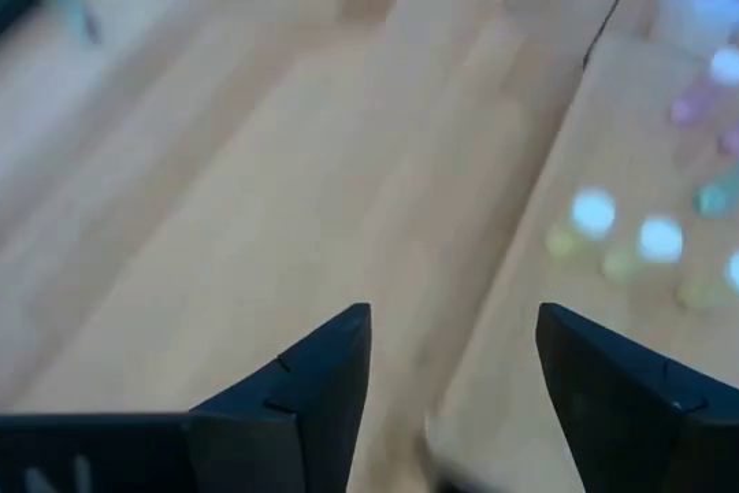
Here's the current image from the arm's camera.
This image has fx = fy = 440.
gripper line-up move for the small white-capped bottle seen at 723,77 ... Right: 218 mm and up: 65 mm.
